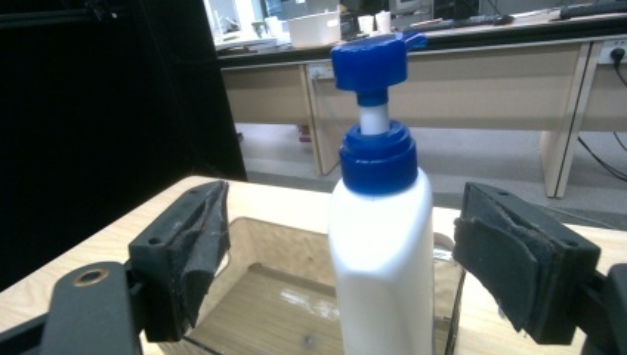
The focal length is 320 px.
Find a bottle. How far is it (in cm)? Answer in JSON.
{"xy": [380, 252], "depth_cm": 13.0}
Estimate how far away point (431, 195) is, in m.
0.155
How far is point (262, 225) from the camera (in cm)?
38.8
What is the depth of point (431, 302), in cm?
16.3
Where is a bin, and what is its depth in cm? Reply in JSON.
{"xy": [246, 225], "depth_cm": 40.3}
